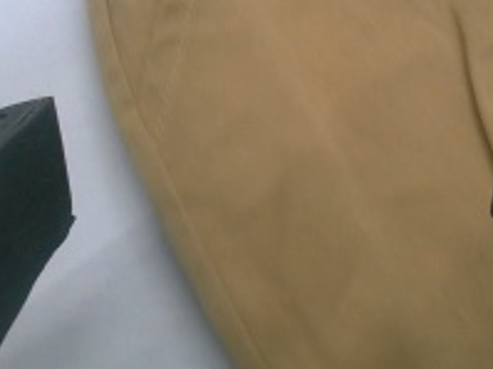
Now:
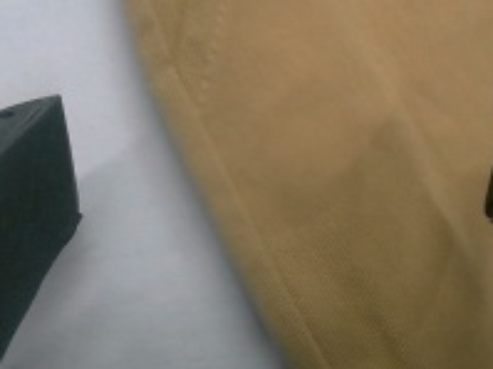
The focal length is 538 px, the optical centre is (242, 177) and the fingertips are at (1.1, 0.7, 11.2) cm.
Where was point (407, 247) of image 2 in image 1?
[327, 253]
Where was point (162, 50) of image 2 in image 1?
[126, 95]
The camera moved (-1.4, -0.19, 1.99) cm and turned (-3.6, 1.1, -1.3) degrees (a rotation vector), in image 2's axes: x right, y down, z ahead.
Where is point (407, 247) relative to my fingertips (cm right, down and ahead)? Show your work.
In image 1: (327, 253)
Lens distortion: small
With the camera's turn undone = (327, 253) rotated by (3.6, -1.1, 1.3) degrees = (315, 220)
Shift in x = 315 − 407 = -92 px
Pixels from centre = 315 − 242 = 73 px
Depth = (focal length × move right − pixels from centre × move ahead) ÷ shift = (538 × (-1.4) − 73 × 1.99) ÷ (-92) = (-753.2 − 145.27) ÷ (-92) = -898.47 ÷ (-92) = 9.8 cm
Right of the camera = (x − centre x) × depth ÷ focal length = (407 − 242) × 9.8 ÷ 538 = 3.0 cm
Down from the camera = (y − centre y) × depth ÷ focal length = (247 − 177) × 9.8 ÷ 538 = 1.3 cm
From the fingertips = (right, down, depth) − fingertips = (3.0, 1.3, 9.8) − (1.1, 0.7, 11.2) = (1.9, 0.6, -1.4) cm
If I closed now, would that point be between the fingertips? yes
